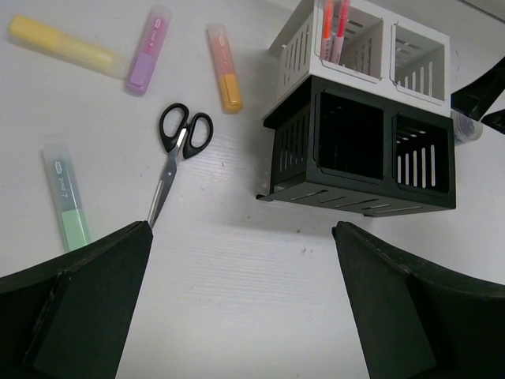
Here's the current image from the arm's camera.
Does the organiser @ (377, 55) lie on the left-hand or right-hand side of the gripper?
Right

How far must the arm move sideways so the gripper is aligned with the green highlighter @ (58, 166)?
Left: 19.4 centimeters

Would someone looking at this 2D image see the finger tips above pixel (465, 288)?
Yes

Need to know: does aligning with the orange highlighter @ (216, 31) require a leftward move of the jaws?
Yes

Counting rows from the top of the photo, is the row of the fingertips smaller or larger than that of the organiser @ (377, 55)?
Larger

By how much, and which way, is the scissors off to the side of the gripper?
Left: 7.8 centimeters

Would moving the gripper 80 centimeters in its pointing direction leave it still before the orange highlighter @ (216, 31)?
No

